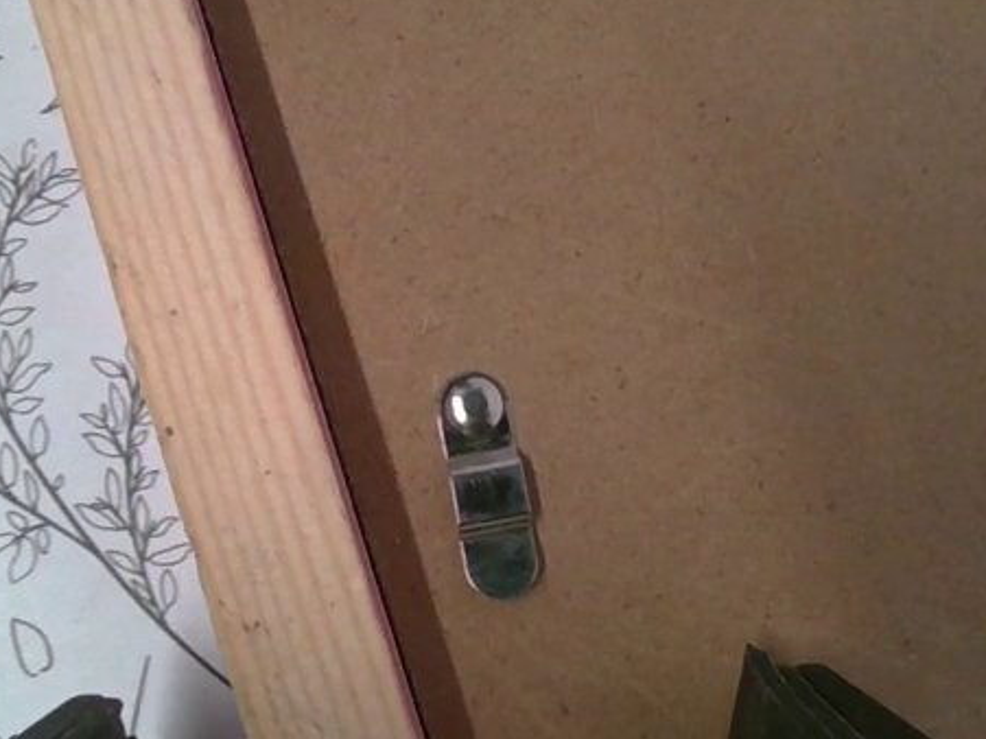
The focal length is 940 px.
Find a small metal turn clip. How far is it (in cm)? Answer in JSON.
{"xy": [488, 495], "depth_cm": 10.6}
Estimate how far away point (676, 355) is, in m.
0.11
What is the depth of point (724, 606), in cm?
10.6
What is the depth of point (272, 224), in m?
0.11
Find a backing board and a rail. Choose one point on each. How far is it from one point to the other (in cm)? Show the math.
Backing board: pixel (840, 210), depth ~ 10.9 cm
Rail: pixel (206, 385), depth ~ 9.5 cm
Gap in the image plane ~ 7.4 cm
Depth gap = 10.9 - 9.5 = 1.4 cm
Straight-line distance = sqrt(gap in the image plane**2 + depth gap**2) = sqrt(7.4**2 + 1.4**2) = 7.5 cm
